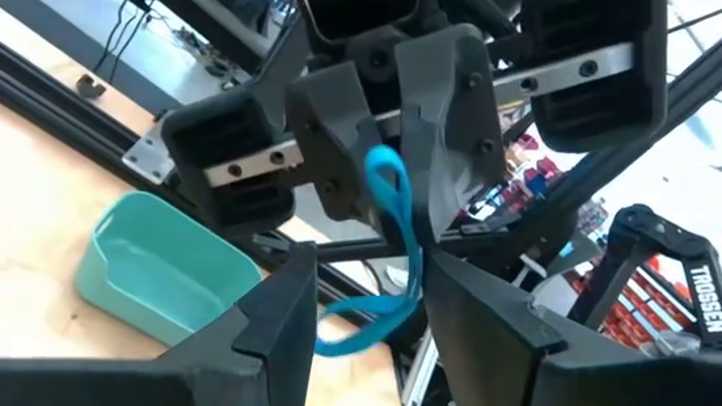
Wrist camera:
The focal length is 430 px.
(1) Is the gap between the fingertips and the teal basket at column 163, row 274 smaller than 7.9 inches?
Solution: no
